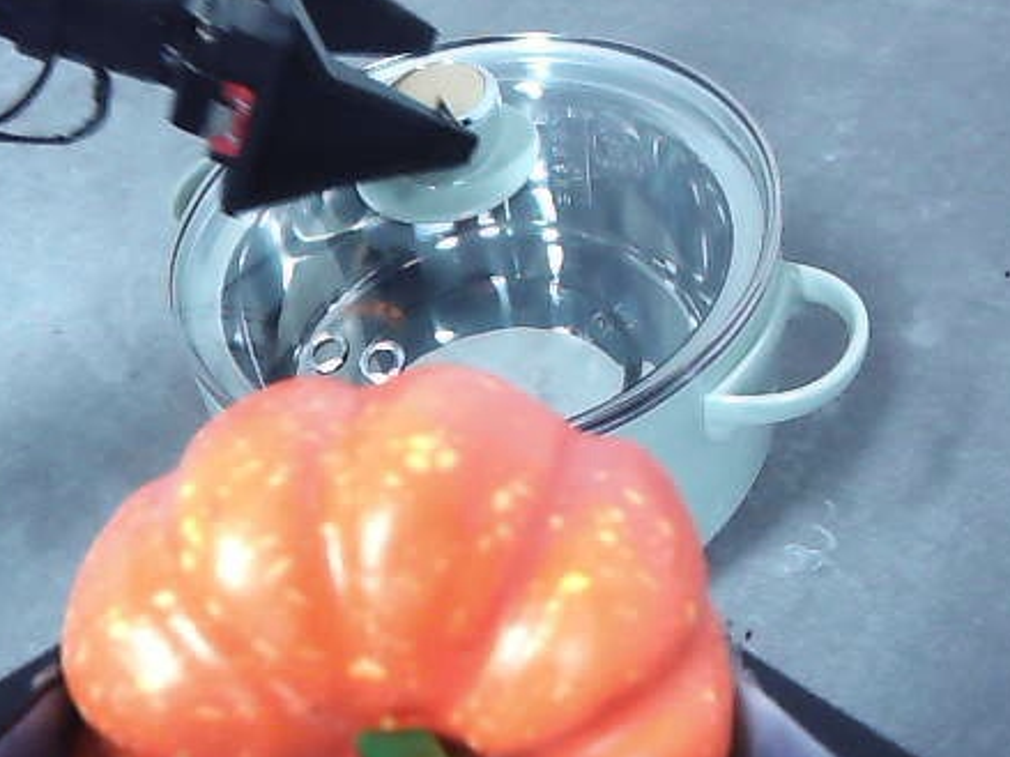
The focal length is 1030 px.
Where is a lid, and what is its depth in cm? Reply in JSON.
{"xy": [597, 254], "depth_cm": 50.3}
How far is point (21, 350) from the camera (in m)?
0.632
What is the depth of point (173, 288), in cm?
42.9
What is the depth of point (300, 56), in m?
0.324
